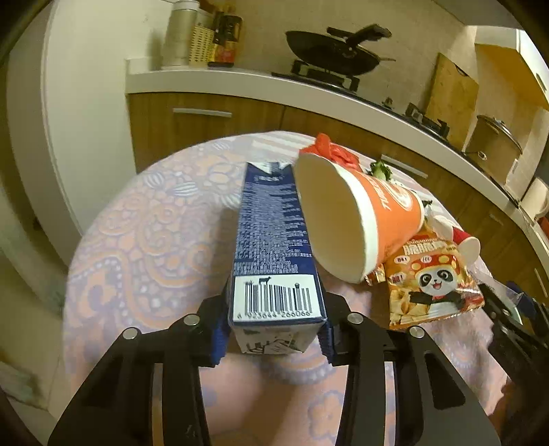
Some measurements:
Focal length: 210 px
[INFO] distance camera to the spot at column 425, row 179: 16.9 inches
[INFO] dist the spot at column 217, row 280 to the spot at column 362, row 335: 4.3 inches
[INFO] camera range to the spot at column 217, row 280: 5.8 inches
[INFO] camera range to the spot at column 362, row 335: 2.6 inches
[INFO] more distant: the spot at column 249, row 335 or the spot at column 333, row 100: the spot at column 333, row 100
